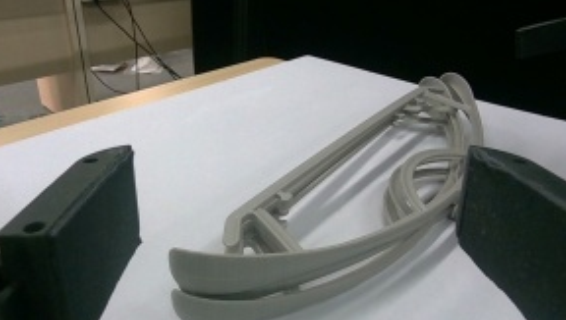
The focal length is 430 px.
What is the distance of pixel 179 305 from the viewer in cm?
24.1

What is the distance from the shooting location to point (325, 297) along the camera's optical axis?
27.0 cm

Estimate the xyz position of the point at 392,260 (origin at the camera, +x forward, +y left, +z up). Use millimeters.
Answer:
(299, -74, -68)

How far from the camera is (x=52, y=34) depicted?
5.151ft

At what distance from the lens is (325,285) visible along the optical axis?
0.27 metres

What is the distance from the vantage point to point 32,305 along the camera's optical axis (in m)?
0.07

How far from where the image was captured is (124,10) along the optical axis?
5.532ft

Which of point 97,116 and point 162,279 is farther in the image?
point 97,116

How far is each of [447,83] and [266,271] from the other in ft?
1.22

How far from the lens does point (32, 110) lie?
82.81 inches

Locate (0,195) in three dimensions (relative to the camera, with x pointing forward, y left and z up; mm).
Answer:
(349, 238, -30)

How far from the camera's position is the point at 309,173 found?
34.4cm

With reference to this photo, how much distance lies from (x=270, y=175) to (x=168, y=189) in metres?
0.09

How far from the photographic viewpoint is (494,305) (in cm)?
27.6

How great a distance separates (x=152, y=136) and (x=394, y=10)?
2.751 ft

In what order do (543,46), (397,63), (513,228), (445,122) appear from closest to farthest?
(513,228) < (543,46) < (445,122) < (397,63)

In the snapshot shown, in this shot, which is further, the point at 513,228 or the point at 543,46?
the point at 543,46

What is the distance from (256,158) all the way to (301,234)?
0.12 metres

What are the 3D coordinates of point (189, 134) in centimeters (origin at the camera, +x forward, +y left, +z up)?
(46.7, 10.4, 2.8)

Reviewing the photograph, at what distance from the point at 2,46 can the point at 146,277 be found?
161.0 cm

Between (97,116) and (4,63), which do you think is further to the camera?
(4,63)

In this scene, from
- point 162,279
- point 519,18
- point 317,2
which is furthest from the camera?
point 317,2

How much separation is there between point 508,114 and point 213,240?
1.378 feet
